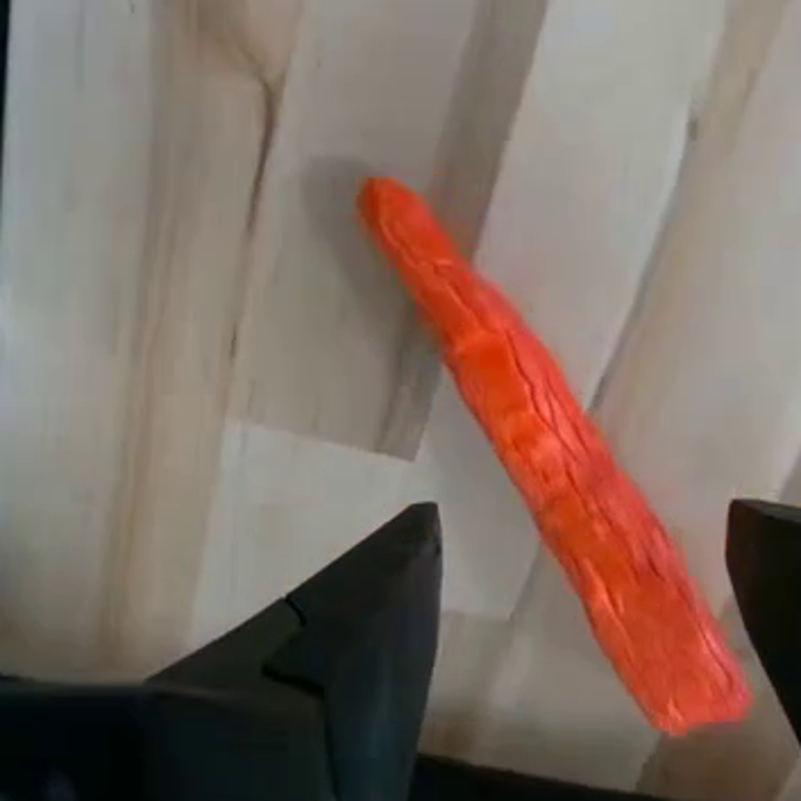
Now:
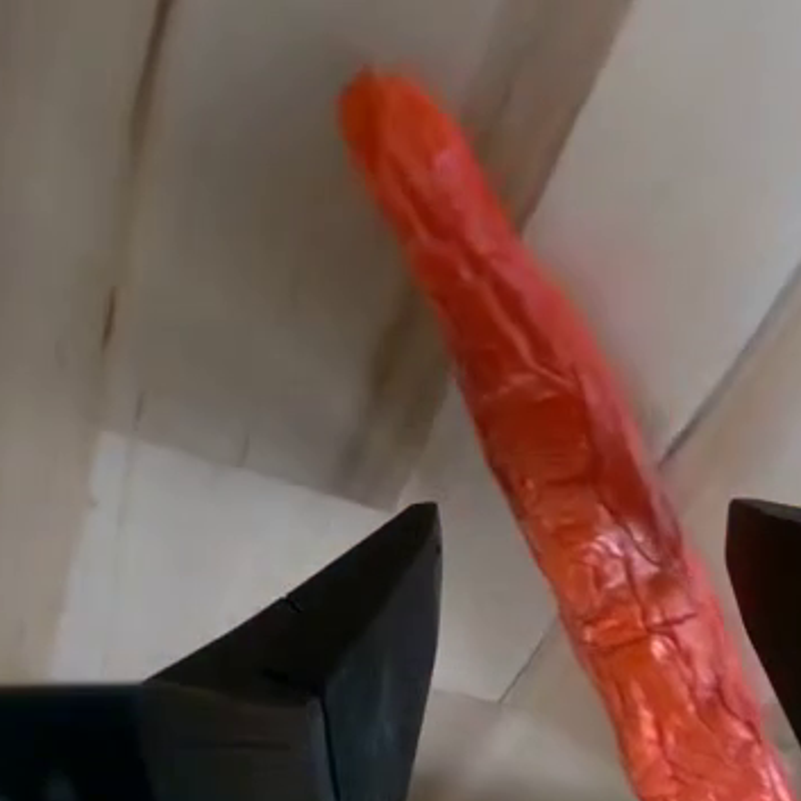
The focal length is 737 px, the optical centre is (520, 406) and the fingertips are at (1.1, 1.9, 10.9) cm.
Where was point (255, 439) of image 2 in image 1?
[321, 415]
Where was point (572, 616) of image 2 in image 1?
[537, 511]
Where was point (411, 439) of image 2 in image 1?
[421, 408]
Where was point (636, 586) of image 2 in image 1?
[574, 480]
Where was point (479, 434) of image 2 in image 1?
[462, 391]
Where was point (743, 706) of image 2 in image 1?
[670, 578]
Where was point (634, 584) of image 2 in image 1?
[572, 478]
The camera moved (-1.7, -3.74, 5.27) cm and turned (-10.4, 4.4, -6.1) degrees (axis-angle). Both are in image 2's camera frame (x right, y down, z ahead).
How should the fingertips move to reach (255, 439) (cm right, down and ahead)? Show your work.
Match in image 1: (321, 415)
Lens distortion: small
With the camera's turn undone = (321, 415) rotated by (10.4, -4.4, 6.1) degrees = (262, 253)
Parallax in y = 253 - 439 = -186 px
Pixels from centre = 253 - 406 = -153 px
Depth = (focal length * move down - pixels from centre * move ahead) / parallax = (737 * (-3.74) - (-153) * 5.27) / (-186) = (-2756.38 - (-806.31)) / (-186) = -1950.07 / (-186) = 10.5 cm
Right of the camera = (x - centre x) * depth / focal length = (255 - 520) * 10.5 / 737 = -3.8 cm
Down from the camera = (y - centre y) * depth / focal length = (439 - 406) * 10.5 / 737 = 0.5 cm
Offset = (right, down, depth) - fingertips = (-3.8, 0.5, 10.5) - (1.1, 1.9, 10.9) = (-4.9, -1.4, -0.4) cm
Between the fingers? maybe
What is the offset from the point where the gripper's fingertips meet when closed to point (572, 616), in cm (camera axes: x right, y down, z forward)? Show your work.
Match in image 1: (537, 511)
Lens distortion: small
With the camera's turn undone = (537, 511) rotated by (10.4, -4.4, 6.1) degrees = (476, 375)
Parallax in y = 375 - 616 = -241 px
Pixels from centre = 375 - 406 = -31 px
Depth = (focal length * move down - pixels from centre * move ahead) / parallax = (737 * (-3.74) - (-31) * 5.27) / (-241) = (-2756.38 - (-163.37)) / (-241) = -2593.01 / (-241) = 10.8 cm
Right of the camera = (x - centre x) * depth / focal length = (572 - 520) * 10.8 / 737 = 0.8 cm
Down from the camera = (y - centre y) * depth / focal length = (616 - 406) * 10.8 / 737 = 3.1 cm
Offset = (right, down, depth) - fingertips = (0.8, 3.1, 10.8) - (1.1, 1.9, 10.9) = (-0.3, 1.2, -0.1) cm
Between the fingers? maybe
